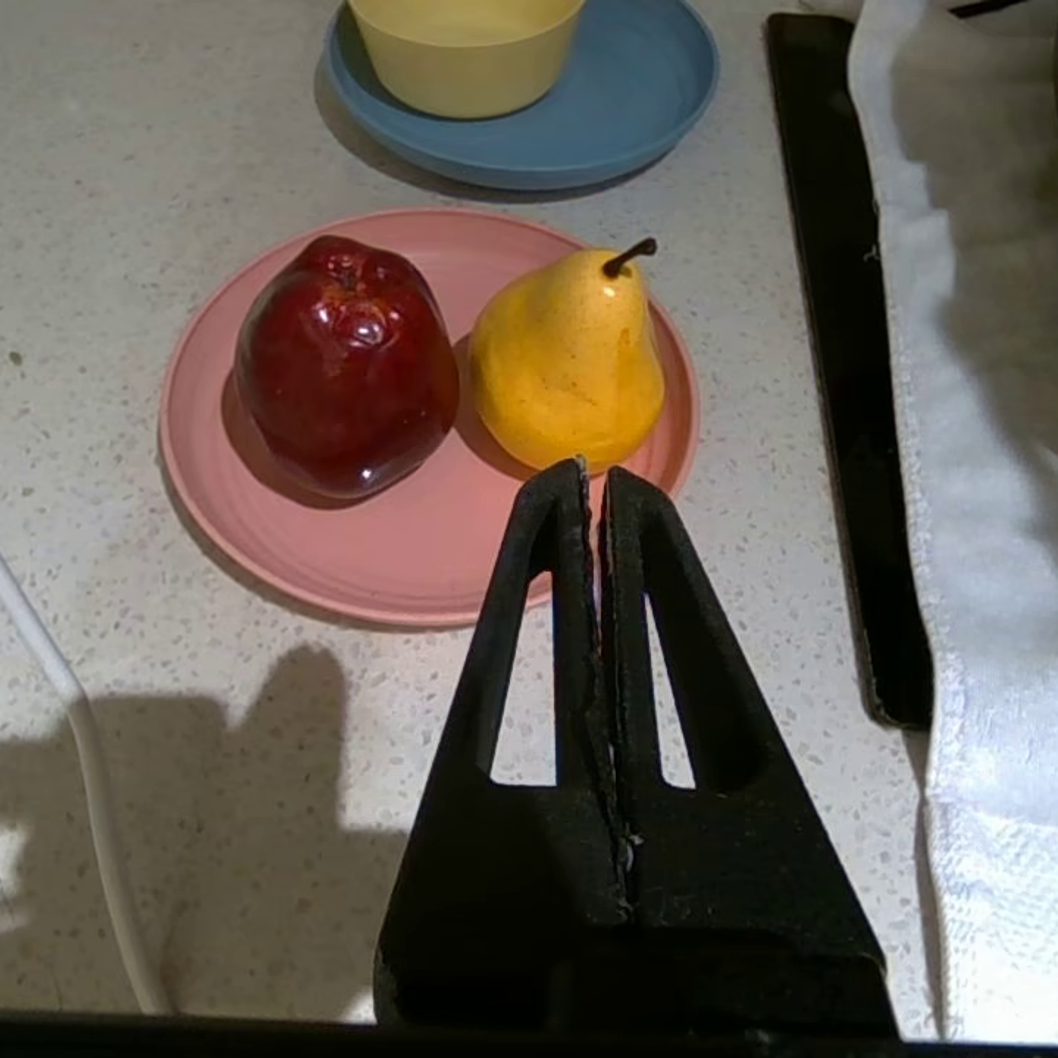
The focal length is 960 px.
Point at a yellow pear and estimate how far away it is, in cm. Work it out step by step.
Position in the image: (569, 359)
Endpoints: (472, 367), (657, 352)
Apparent size = sqrt((657 - 472)^2 + (367 - 352)^2) = 186 px
Physical size ≈ 6.3 cm
Distance from the camera = focal length * physical size / apparent size = 960 * 6.3 / 186 = 32.5 cm
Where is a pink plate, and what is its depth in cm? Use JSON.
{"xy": [413, 542], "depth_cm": 33.7}
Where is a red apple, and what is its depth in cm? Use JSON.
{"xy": [348, 359], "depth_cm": 28.7}
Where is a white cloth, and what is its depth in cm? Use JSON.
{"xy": [1030, 485], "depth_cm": 37.2}
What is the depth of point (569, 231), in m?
0.45
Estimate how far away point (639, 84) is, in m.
0.50
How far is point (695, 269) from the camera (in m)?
0.44
